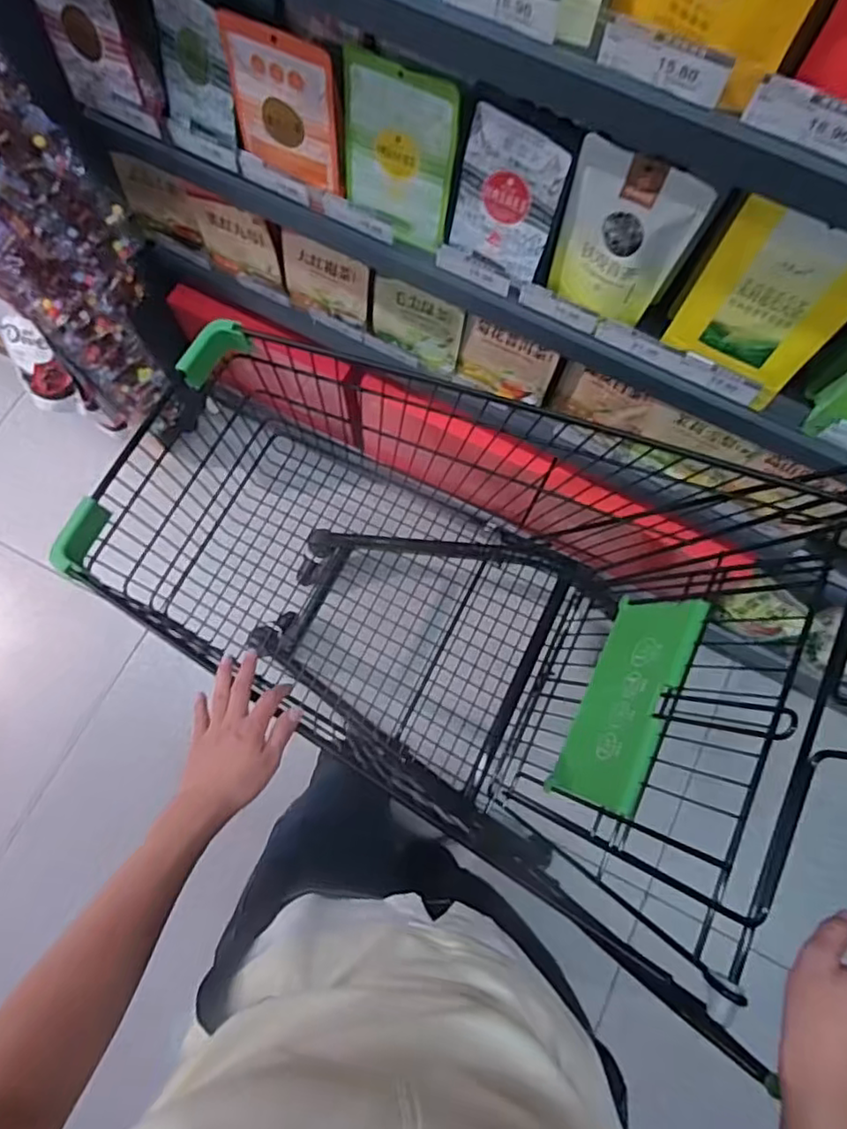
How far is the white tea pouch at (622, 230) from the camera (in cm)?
66.8
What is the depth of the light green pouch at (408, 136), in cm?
70.7
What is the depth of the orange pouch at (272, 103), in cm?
70.2
